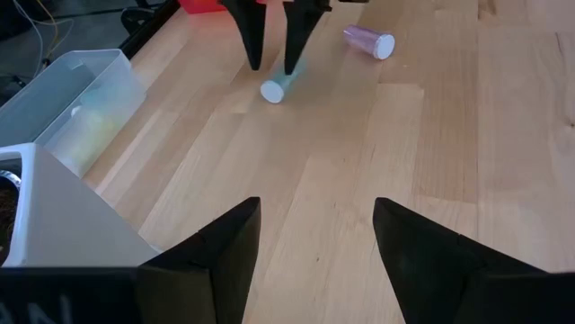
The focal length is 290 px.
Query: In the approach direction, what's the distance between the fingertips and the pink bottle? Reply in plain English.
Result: 10.5 inches in the pointing direction.
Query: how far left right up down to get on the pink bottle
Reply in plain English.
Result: Move 3.5 inches right and 2.9 inches up to align with the pink bottle.
